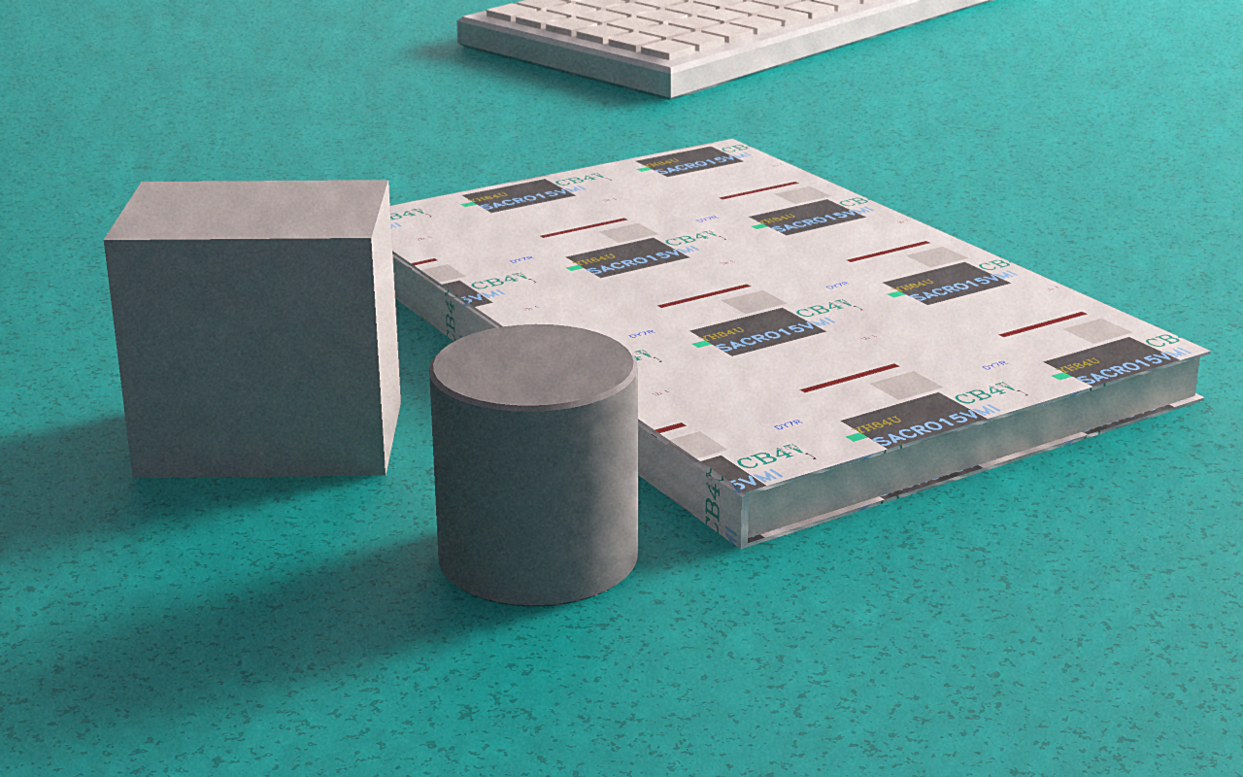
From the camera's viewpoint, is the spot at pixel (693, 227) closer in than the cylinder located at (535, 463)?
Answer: no
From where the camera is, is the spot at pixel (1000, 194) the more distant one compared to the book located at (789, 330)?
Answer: yes
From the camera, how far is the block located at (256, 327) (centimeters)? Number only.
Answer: 47.4
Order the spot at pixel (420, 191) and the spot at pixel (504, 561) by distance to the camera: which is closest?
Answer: spot at pixel (504, 561)
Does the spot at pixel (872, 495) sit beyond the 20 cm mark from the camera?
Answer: yes
